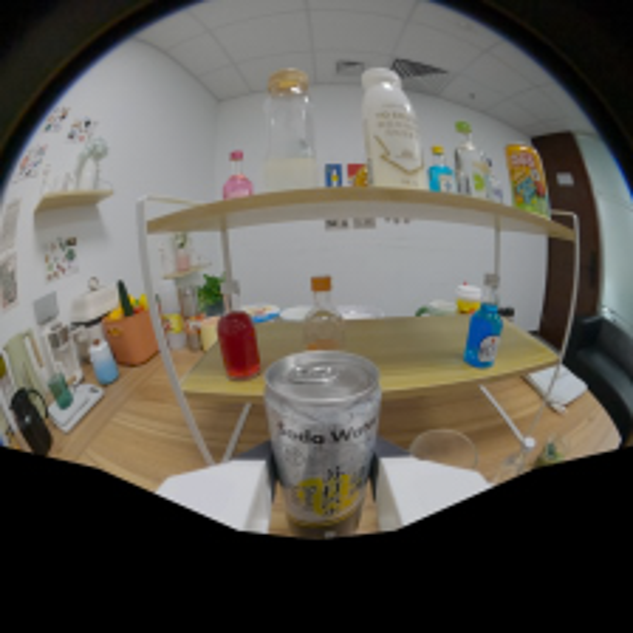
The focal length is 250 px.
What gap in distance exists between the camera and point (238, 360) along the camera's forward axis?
0.229 metres

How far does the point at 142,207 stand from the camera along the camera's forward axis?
156 millimetres

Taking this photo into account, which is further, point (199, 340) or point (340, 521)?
point (199, 340)

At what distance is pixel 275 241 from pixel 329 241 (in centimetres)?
43.7

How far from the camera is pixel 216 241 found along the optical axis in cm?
191.4

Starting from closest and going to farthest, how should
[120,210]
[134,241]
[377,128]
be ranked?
1. [377,128]
2. [120,210]
3. [134,241]

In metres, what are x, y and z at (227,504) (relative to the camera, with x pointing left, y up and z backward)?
(0.030, -0.062, -0.060)

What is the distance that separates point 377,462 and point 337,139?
2173 mm

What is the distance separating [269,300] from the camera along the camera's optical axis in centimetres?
210.0

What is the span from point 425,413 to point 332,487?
353mm

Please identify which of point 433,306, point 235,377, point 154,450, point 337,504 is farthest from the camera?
point 433,306

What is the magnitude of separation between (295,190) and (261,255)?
1921mm

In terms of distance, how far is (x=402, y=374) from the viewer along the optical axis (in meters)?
0.232

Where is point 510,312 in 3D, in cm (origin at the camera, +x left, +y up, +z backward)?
(-63.8, 2.0, -62.8)

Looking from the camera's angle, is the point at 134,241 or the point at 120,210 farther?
the point at 134,241

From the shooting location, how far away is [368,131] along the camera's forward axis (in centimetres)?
16.4

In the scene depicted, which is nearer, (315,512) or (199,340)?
(315,512)

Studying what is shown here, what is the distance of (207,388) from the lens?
0.223 m

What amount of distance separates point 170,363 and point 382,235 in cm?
195.0

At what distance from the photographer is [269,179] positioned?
0.175 m

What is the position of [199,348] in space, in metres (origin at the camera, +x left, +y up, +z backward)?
(0.349, -0.092, -0.674)

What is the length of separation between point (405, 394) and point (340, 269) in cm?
184.8

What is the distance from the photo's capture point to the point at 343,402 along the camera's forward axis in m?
0.084
